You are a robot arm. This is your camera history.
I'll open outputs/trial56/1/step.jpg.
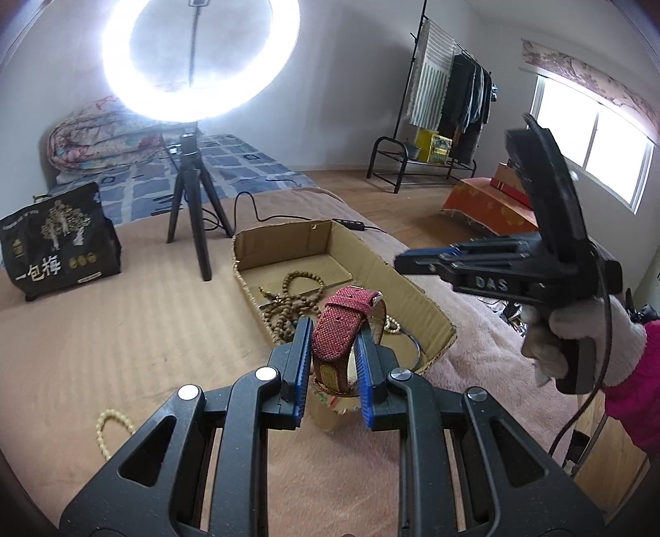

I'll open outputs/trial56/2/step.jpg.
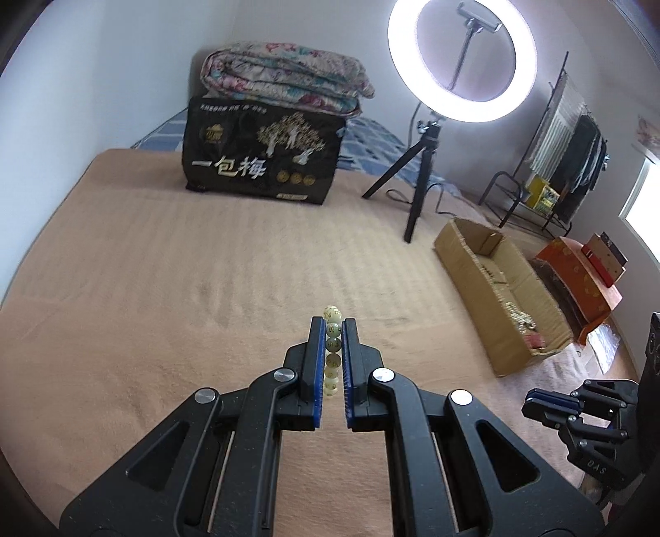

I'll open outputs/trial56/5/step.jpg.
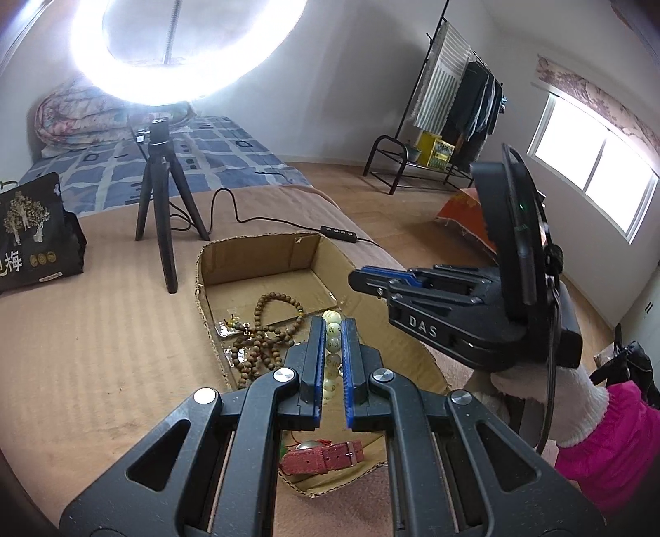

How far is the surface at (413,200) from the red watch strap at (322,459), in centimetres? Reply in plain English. The distance of the surface at (413,200) from the red watch strap at (322,459) is about 193.6 cm.
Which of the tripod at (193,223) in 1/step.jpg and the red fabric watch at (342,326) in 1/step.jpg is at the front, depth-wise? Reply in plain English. Of the red fabric watch at (342,326) in 1/step.jpg and the tripod at (193,223) in 1/step.jpg, the one nearer the lens is the red fabric watch.
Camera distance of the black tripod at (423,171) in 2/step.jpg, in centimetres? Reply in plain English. The black tripod at (423,171) in 2/step.jpg lies at roughly 37.8 cm from the camera.
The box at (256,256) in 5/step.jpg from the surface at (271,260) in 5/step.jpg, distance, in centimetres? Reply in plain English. The 3D distance between the box at (256,256) in 5/step.jpg and the surface at (271,260) in 5/step.jpg comes to 2.3 cm.
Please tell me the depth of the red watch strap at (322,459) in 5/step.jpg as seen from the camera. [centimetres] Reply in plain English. The red watch strap at (322,459) in 5/step.jpg is at a depth of 12.8 cm.
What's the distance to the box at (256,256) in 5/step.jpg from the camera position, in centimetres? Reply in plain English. As far as I can tell, the box at (256,256) in 5/step.jpg is 30.3 cm from the camera.
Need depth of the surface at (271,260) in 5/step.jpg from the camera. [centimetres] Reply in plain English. Along the camera's viewing axis, the surface at (271,260) in 5/step.jpg is 32.0 cm out.
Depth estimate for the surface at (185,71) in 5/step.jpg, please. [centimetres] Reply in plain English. The surface at (185,71) in 5/step.jpg has a depth from the camera of 16.8 cm.
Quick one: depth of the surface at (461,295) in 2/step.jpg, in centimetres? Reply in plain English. Along the camera's viewing axis, the surface at (461,295) in 2/step.jpg is 33.3 cm out.
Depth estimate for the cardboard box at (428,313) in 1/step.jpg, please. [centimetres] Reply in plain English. The cardboard box at (428,313) in 1/step.jpg sits 27.7 cm from the camera.
